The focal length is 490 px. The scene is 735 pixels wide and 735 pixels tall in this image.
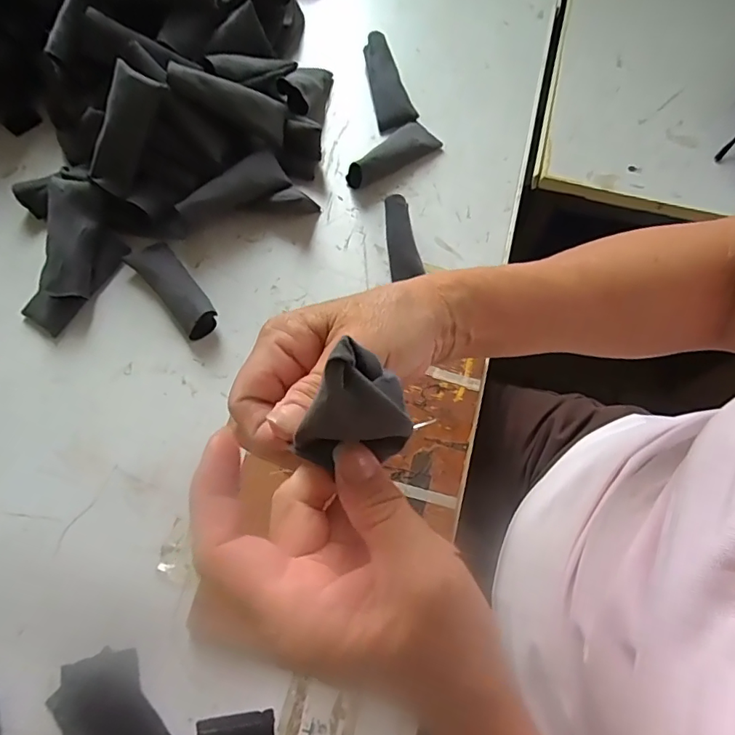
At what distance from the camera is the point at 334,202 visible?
518 mm

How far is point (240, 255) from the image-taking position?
1.612 ft

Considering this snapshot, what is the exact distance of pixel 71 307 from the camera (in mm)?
473

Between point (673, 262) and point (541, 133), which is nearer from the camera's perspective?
point (673, 262)

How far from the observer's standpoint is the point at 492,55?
58.9cm

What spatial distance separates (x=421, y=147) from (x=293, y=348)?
38.5cm

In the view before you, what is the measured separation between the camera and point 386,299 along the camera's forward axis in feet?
0.753

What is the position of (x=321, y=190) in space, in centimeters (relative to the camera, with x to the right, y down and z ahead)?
(-4.6, -18.4, 52.5)

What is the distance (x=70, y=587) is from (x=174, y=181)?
1.182ft

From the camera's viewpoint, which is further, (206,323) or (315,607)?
(206,323)

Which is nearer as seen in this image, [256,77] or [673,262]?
[673,262]

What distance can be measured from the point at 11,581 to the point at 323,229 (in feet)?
1.318

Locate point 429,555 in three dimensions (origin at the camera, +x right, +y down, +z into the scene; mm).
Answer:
(20, 60, 155)

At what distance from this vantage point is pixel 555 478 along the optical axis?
0.396 m

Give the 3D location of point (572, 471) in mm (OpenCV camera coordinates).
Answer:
(167, 85, 392)

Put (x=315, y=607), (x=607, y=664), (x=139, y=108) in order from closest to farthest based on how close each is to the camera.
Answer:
(x=315, y=607) → (x=607, y=664) → (x=139, y=108)

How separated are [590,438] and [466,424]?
0.362ft

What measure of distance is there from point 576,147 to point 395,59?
0.224m

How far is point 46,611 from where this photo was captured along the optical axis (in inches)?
15.24

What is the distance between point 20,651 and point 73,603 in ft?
0.149

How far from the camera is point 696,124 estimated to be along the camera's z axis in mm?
539

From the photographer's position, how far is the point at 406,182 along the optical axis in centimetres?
52.0

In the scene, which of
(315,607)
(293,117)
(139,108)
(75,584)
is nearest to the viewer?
(315,607)
